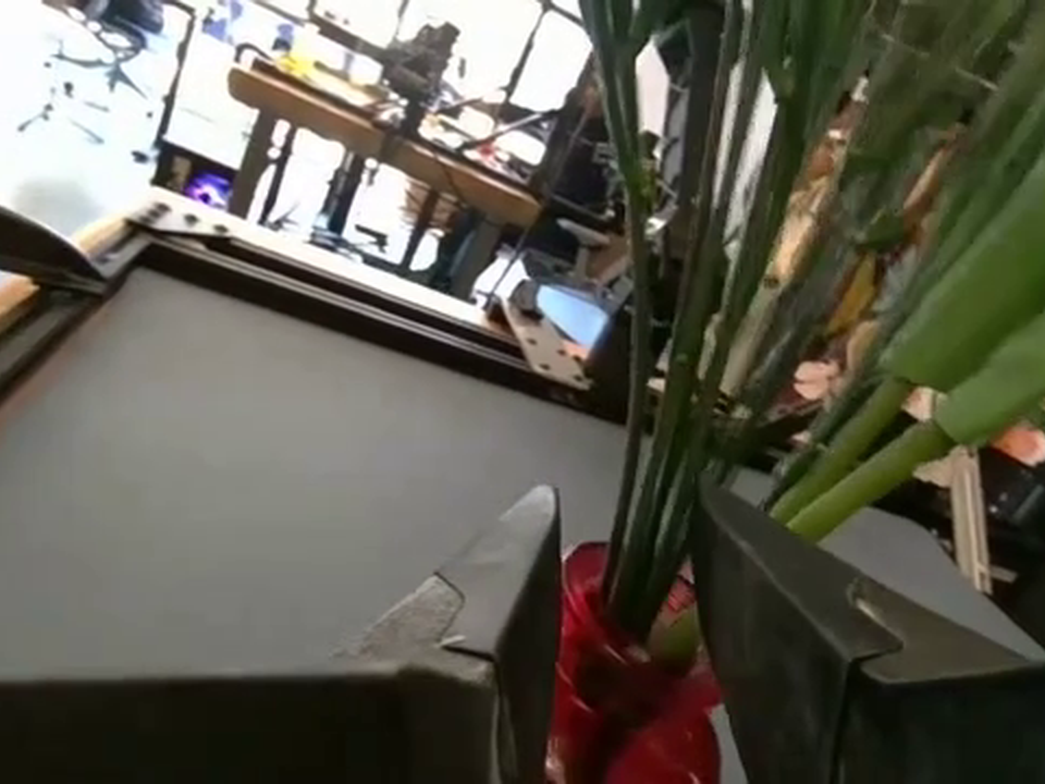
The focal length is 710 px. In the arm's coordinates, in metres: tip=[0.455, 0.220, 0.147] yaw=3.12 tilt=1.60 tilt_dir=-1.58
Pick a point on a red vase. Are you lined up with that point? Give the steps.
Red vase: at (630, 717)
Spot straight below the gripper: (568, 636)
Gap right in the picture ~ 0.014 m
Gap up in the picture ~ -0.005 m
Picture right, in the arm's axes = (cos(yaw), sin(yaw)) = (cos(3.12), sin(3.12)) = (-1.000, 0.022)
Picture up, in the arm's axes = (-sin(yaw), cos(yaw)) = (-0.022, -1.000)
Move = gap right * picture right + gap up * picture up = 0.014 * (-1.000, 0.022) + (-0.005) * (-0.022, -1.000) = (-0.014, 0.005) m
Target = tip + move = (0.455, 0.220) + (-0.014, 0.005) = (0.441, 0.225) m
Distance to move = sqrt((-0.014)**2 + 0.005**2) = 0.015 m
Lined up (within 0.02 m)? 0.015 < 0.02, so yes
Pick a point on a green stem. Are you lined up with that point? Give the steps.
Green stem: at (926, 445)
Spot straight below the gripper: (568, 636)
Gap right in the picture ~ 0.031 m
Gap up in the picture ~ -0.007 m (measured parallel to the ground, though from here the point appears above the landing spot)
Picture right, in the arm's axes = (cos(yaw), sin(yaw)) = (cos(3.12), sin(3.12)) = (-1.000, 0.022)
Picture up, in the arm's axes = (-sin(yaw), cos(yaw)) = (-0.022, -1.000)
Move = gap right * picture right + gap up * picture up = 0.031 * (-1.000, 0.022) + (-0.007) * (-0.022, -1.000) = (-0.031, 0.008) m
Target = tip + move = (0.455, 0.220) + (-0.031, 0.008) = (0.424, 0.228) m
Distance to move = sqrt((-0.031)**2 + 0.008**2) = 0.032 m
Lined up (within 0.02 m)? 0.032 >= 0.02, so no
